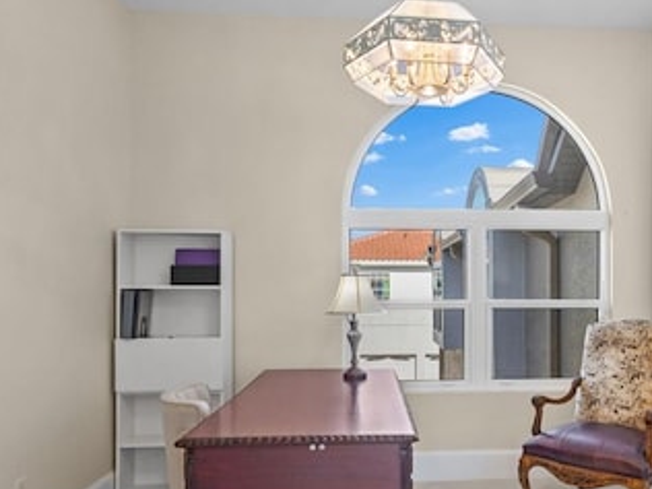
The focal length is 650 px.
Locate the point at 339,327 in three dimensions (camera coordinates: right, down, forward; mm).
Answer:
(103, 542, 4243)

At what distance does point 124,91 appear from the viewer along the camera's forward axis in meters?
4.34

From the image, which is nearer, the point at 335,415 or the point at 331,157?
the point at 335,415

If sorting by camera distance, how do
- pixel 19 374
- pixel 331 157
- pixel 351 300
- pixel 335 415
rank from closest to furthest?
pixel 335 415 → pixel 19 374 → pixel 351 300 → pixel 331 157

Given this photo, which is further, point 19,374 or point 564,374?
point 564,374

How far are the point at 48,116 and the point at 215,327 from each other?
5.02ft

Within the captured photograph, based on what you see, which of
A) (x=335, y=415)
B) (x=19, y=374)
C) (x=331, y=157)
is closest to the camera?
(x=335, y=415)

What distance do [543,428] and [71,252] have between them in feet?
9.64

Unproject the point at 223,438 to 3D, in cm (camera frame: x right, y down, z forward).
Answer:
(-31, 61, 207)

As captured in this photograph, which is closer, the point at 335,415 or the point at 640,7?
the point at 335,415

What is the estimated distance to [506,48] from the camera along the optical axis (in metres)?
4.29

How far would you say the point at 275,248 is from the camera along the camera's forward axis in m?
4.32

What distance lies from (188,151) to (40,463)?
2.04 m

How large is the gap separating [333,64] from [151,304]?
191 centimetres

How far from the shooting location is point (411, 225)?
4.35 m

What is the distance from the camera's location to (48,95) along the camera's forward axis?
3.44m

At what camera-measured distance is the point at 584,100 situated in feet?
13.9

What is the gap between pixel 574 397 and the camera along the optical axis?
4.01 m

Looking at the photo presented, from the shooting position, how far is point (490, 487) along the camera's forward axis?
12.7 feet

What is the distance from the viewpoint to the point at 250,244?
14.2 ft

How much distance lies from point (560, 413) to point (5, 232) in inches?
129

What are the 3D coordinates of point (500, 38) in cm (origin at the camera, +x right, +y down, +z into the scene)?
(118, -138, 431)

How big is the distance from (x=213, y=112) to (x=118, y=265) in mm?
1135
